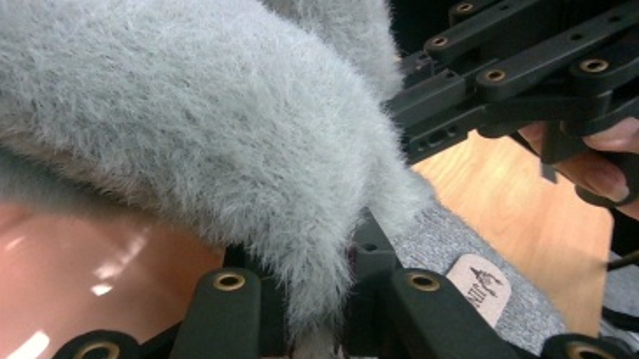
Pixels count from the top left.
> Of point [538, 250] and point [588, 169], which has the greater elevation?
It's point [588, 169].
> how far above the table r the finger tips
The drop is 16.8 centimetres.
